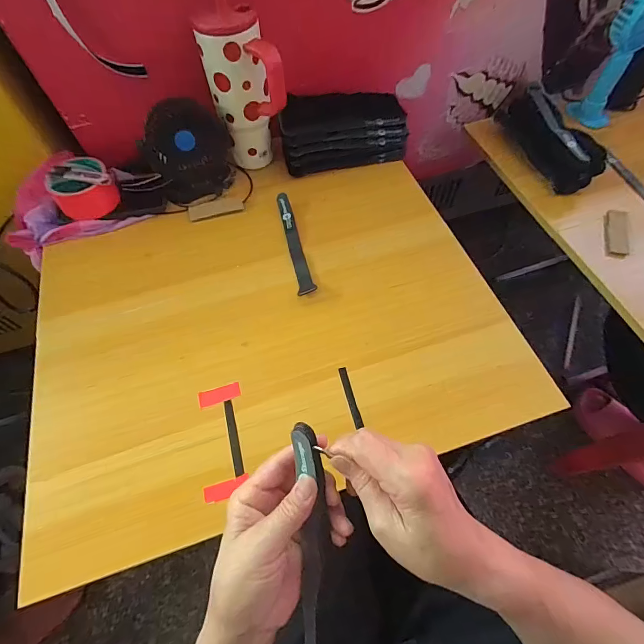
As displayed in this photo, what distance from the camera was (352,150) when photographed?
607 millimetres

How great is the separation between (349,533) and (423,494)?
0.076 meters

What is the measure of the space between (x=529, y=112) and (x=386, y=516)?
71.6 centimetres

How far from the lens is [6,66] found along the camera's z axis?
1.674 ft

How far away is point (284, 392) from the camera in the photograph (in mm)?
468

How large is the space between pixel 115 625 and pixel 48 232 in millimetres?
814

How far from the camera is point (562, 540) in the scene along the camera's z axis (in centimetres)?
86.0

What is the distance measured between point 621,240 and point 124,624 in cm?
118.2

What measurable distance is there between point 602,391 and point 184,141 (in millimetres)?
1124

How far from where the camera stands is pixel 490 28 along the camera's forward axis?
621mm

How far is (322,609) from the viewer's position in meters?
0.407

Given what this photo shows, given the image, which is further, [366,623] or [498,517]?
[498,517]

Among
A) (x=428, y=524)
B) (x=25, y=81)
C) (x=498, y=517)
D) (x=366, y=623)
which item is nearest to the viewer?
(x=428, y=524)

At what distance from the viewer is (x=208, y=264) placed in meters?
0.543

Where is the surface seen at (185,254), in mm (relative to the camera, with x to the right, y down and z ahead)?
(-209, -103, 555)

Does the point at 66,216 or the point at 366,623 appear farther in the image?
the point at 66,216

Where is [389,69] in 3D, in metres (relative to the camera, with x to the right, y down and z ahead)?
(0.118, -0.448, 0.646)

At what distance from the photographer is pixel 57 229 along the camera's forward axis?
0.566 meters

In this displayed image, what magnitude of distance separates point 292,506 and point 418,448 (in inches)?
3.94

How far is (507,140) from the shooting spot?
0.678m

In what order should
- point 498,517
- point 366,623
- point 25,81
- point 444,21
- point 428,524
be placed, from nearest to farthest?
point 428,524, point 366,623, point 25,81, point 444,21, point 498,517

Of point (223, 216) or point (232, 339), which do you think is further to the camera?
point (223, 216)

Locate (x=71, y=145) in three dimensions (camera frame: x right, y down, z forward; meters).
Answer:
(-0.420, -0.296, 0.602)
